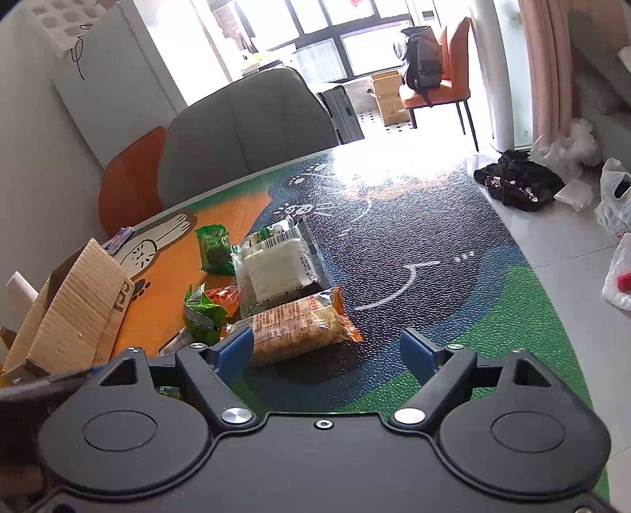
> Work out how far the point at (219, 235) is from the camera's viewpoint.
301 millimetres
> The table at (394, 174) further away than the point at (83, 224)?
no
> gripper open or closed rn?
Open
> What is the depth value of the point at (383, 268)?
239 millimetres
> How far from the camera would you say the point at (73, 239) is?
818 millimetres
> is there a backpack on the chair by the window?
Yes, there is.
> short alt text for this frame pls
Gripper over a colorful table with packaged snacks
